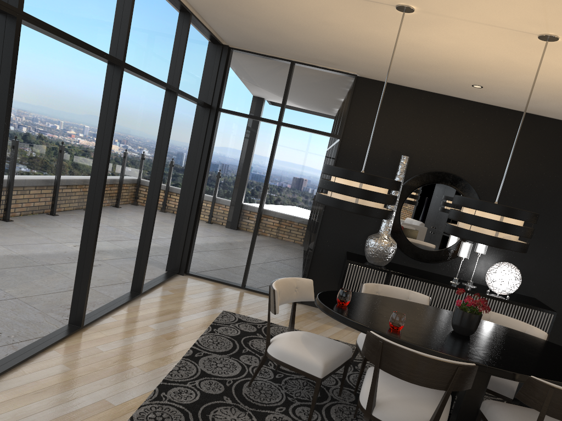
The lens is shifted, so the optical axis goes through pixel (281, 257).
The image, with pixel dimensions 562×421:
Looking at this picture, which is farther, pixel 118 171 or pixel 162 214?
pixel 162 214

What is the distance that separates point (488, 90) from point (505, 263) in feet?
5.86

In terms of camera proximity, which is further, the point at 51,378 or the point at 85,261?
the point at 85,261

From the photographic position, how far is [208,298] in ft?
17.5

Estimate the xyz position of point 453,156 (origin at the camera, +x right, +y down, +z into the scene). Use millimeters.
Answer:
(1941, -1134, 5466)

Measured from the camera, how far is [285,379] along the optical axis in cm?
376

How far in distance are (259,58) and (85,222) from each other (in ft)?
10.0

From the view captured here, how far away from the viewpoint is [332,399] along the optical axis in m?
3.62

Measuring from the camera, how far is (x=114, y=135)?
367 centimetres

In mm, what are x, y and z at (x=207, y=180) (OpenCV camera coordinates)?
(-891, -928, 5848)

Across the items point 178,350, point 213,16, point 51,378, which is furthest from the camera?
point 213,16

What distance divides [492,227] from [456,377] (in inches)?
38.0

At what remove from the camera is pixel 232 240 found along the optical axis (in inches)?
234

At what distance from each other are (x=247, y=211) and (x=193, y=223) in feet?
2.19

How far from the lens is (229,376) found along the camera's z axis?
3583mm

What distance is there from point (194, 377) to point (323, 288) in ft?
9.04

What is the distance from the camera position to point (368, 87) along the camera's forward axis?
5455 mm

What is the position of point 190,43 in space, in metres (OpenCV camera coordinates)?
(-0.87, -2.06, 4.67)

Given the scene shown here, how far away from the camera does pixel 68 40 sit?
277 centimetres

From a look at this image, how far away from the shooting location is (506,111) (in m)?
5.32

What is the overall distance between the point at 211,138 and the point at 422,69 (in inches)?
97.2

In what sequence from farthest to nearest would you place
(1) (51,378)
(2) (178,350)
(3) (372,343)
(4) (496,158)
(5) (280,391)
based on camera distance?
1. (4) (496,158)
2. (2) (178,350)
3. (5) (280,391)
4. (1) (51,378)
5. (3) (372,343)
